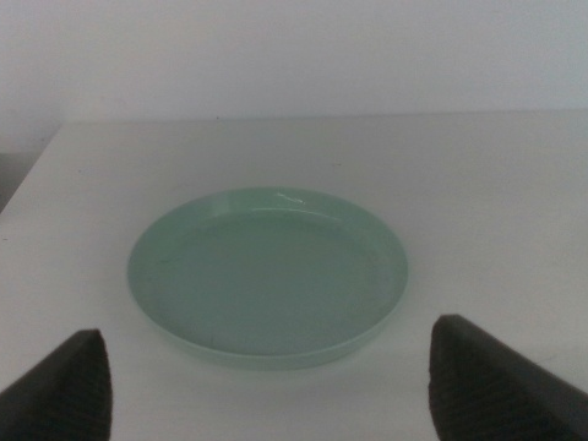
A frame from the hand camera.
fingertips—the mint green bowl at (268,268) distance? My estimate: 0.271 m.
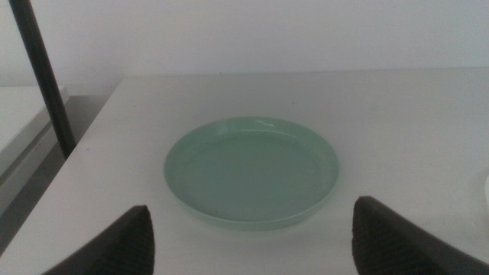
fingertips—the mint green bowl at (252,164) distance? My estimate: 0.275 m.
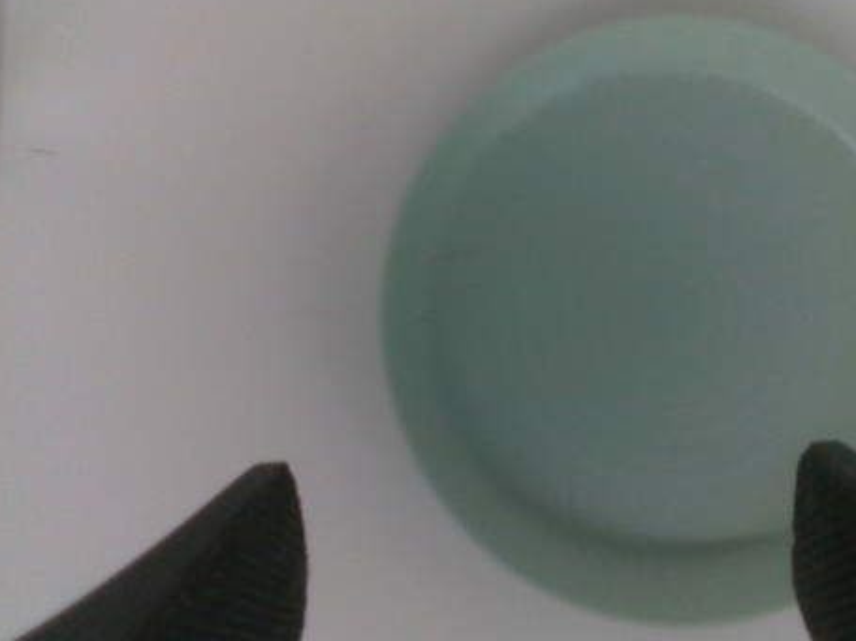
fingertips—the mint green bowl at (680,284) distance? My estimate: 0.170 m.
